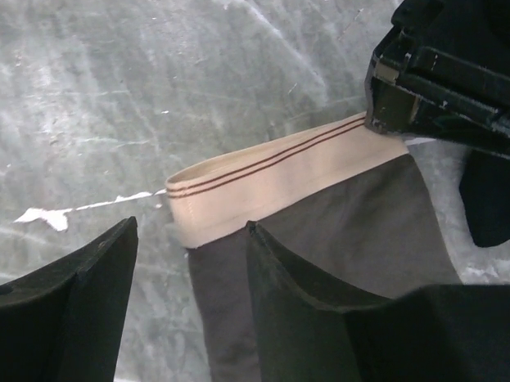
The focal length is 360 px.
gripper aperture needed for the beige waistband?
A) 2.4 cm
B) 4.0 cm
B

